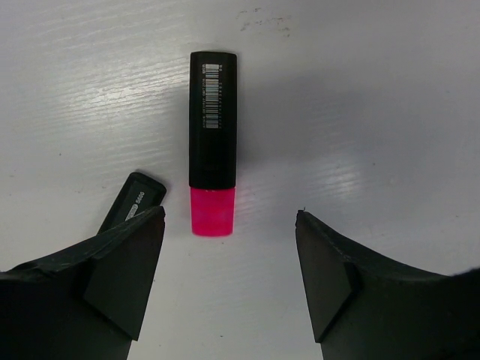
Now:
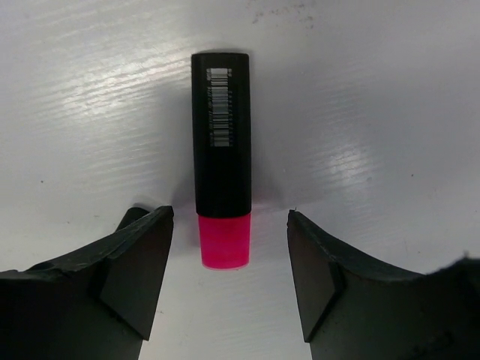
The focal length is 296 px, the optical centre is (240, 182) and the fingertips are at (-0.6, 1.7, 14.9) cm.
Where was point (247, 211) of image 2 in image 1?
[232, 185]
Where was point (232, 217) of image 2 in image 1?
[219, 189]
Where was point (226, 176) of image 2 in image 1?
[215, 153]
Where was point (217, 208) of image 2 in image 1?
[207, 180]
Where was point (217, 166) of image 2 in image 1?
[208, 144]
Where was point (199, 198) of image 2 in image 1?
[191, 172]
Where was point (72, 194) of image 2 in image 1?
[84, 167]
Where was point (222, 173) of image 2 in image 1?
[211, 150]
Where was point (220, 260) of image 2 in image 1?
[208, 228]
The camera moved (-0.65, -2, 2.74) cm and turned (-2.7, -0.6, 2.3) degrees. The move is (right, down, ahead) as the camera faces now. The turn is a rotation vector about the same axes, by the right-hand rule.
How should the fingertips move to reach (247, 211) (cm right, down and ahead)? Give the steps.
In image 1: (232, 185)
Lens distortion: small
Without the rotation = (232, 185) rotated by (2.7, 0.6, -2.3) degrees = (235, 171)
Disparity in y = 171 − 211 = -40 px
Pixels from centre = 171 − 182 = -11 px
Depth = (focal length × move down − pixels from centre × move ahead) ÷ disparity = (296 × (-2) − (-11) × 2.74) ÷ (-40) = (-592 − (-30.14)) ÷ (-40) = -561.86 ÷ (-40) = 14.0 cm
Right of the camera = (x − centre x) × depth ÷ focal length = (247 − 240) × 14.0 ÷ 296 = 0.3 cm
Down from the camera = (y − centre y) × depth ÷ focal length = (211 − 182) × 14.0 ÷ 296 = 1.4 cm
Offset = (right, down, depth) − fingertips = (0.3, 1.4, 14.0) − (-0.6, 1.7, 14.9) = (0.9, -0.3, -0.9) cm
Between the fingers? yes
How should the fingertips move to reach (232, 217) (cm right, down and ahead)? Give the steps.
In image 1: (219, 189)
Lens distortion: small
Without the rotation = (219, 189) rotated by (2.7, 0.6, -2.3) degrees = (222, 176)
Disparity in y = 176 − 217 = -41 px
Pixels from centre = 176 − 182 = -6 px
Depth = (focal length × move down − pixels from centre × move ahead) ÷ disparity = (296 × (-2) − (-6) × 2.74) ÷ (-41) = (-592 − (-16.44)) ÷ (-41) = -575.56 ÷ (-41) = 14.0 cm
Right of the camera = (x − centre x) × depth ÷ focal length = (232 − 240) × 14.0 ÷ 296 = -0.4 cm
Down from the camera = (y − centre y) × depth ÷ focal length = (217 − 182) × 14.0 ÷ 296 = 1.7 cm
Offset = (right, down, depth) − fingertips = (-0.4, 1.7, 14.0) − (-0.6, 1.7, 14.9) = (0.2, 0.0, -0.9) cm
Between the fingers? yes
